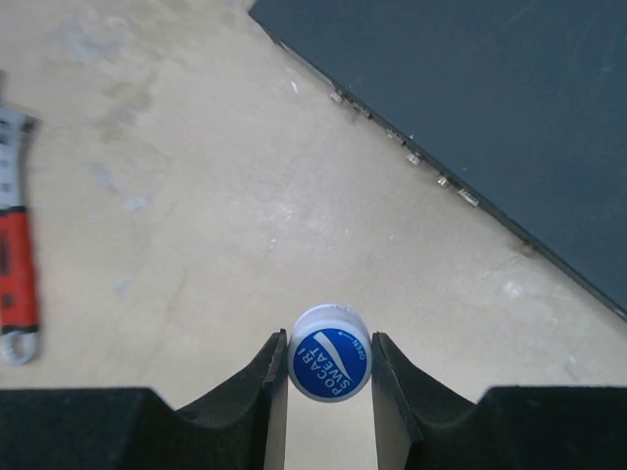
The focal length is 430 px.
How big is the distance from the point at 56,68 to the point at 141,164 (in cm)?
12.3

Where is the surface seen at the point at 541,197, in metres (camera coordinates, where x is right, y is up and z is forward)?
(0.132, 0.022, 0.237)

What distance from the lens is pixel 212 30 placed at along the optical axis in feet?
1.127

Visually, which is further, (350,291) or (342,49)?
(350,291)

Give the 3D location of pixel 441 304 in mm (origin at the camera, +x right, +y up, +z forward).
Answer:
(89, -48, 292)

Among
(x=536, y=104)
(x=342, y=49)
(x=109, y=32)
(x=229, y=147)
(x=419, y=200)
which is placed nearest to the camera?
(x=536, y=104)

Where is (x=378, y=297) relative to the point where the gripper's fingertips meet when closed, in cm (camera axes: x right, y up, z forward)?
(4.1, -0.7, 15.8)

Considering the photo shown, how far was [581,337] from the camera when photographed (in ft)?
0.877

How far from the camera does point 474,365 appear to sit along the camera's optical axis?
0.285m

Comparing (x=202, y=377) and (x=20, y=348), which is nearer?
(x=202, y=377)

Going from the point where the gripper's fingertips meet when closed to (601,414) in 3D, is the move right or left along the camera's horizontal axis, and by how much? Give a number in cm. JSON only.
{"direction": "right", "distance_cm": 1.6}

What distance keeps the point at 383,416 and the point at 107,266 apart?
0.326m

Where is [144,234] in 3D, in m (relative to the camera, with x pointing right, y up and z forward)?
(-0.137, 0.000, 0.355)

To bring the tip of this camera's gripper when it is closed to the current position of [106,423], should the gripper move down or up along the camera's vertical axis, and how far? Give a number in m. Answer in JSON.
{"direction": "up", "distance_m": 0.024}

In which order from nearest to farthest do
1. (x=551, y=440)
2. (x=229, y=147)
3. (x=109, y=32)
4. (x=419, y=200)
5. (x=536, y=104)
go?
1. (x=551, y=440)
2. (x=536, y=104)
3. (x=419, y=200)
4. (x=229, y=147)
5. (x=109, y=32)

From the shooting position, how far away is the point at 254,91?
33.3 centimetres

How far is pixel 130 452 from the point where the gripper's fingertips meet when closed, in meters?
0.117

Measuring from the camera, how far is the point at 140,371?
0.353m

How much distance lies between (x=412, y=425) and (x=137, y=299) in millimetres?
333

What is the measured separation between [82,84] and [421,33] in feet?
0.945

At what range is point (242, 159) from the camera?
0.333m

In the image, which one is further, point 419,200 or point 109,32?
point 109,32

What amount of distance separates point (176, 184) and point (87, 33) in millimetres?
158

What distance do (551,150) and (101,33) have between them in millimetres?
365

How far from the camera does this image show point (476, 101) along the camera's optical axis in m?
0.248

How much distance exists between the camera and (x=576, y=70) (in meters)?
0.234

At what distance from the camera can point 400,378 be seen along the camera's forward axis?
0.094m
